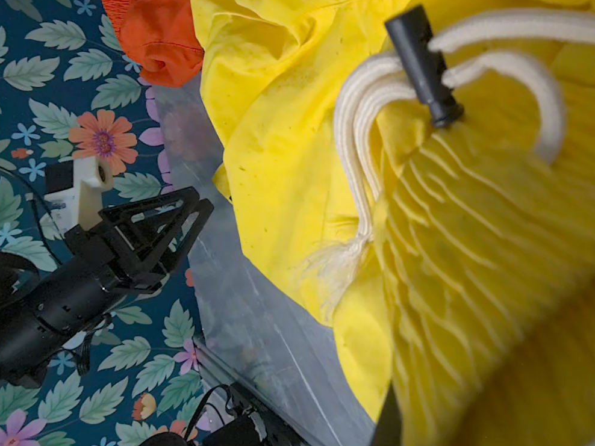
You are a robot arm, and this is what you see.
What distance is the point at (277, 248) from the camera at?

31.3 cm or so.

Kindly provide the distance between the point at (2, 203) and the point at (93, 40).

It comes to 27.2 cm.

What depth does the camera see the point at (2, 203) at?

Around 76.4 cm.

how far apart the point at (258, 147) and the point at (246, 331)

Straight line: 35.7 cm.

I need to know if the point at (192, 178) is closer than 100 cm to the camera.

Yes

Can you tell how far the point at (93, 40) is from the camera?

Its depth is about 78.7 cm.

